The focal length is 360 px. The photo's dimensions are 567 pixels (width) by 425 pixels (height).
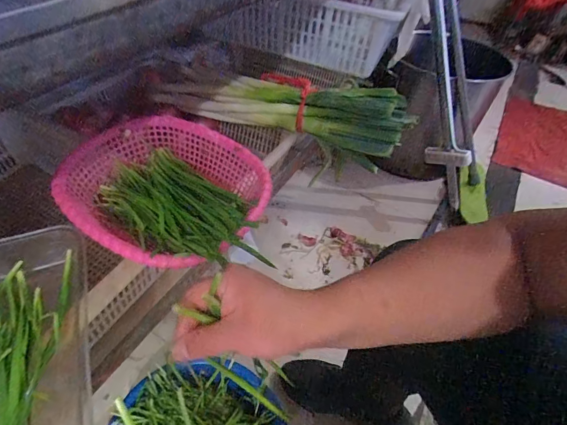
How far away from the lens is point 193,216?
0.48 meters

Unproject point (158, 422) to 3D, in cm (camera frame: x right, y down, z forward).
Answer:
(-23.2, 39.0, 65.6)

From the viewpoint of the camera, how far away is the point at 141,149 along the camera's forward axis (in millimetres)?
621

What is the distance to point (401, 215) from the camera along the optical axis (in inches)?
49.67

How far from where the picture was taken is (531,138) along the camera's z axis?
1.94 metres

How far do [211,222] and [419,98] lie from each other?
2.978 feet

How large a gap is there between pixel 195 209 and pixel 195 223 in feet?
0.10

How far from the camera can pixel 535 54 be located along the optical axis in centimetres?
206.1

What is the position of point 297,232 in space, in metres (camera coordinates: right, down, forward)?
(0.042, 0.064, 1.179)

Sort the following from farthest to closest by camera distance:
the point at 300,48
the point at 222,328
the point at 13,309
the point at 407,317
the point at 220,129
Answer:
the point at 300,48
the point at 220,129
the point at 13,309
the point at 407,317
the point at 222,328

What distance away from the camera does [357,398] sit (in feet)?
2.61

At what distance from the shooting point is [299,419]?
0.76 metres

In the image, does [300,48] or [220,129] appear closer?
[220,129]

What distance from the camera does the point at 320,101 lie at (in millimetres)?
743

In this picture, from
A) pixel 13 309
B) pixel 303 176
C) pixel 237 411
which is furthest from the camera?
pixel 303 176

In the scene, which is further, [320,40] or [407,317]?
[320,40]

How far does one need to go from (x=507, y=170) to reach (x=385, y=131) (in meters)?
1.01

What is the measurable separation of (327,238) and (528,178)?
872mm

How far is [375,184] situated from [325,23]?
1.914 ft

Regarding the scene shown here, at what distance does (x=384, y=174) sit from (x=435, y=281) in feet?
3.54

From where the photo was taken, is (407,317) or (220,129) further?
(220,129)

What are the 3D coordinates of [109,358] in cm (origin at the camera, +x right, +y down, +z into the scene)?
(-29.9, 25.0, 60.0)

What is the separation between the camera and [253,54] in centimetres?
113.2
